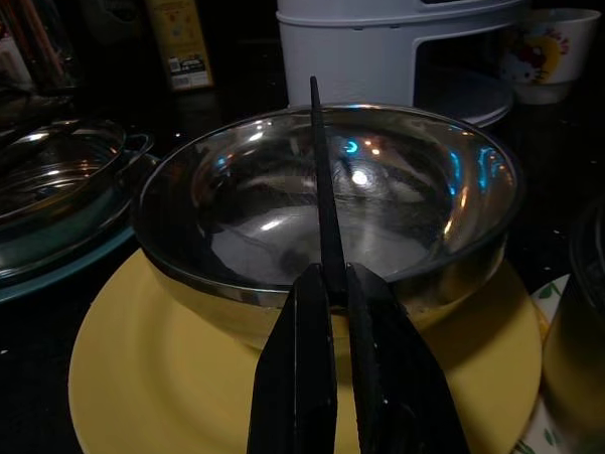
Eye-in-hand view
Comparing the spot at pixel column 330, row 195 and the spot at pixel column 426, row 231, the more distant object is the spot at pixel column 426, row 231.
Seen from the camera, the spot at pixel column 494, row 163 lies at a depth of 16.9 cm.
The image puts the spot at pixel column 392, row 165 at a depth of 21.8 cm.
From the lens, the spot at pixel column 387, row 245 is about 20.4 cm away.
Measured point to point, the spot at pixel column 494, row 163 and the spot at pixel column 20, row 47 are 60.3 cm apart.
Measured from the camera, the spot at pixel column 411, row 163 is 21.2 cm away.
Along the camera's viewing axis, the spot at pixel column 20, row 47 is 51.8 cm out.
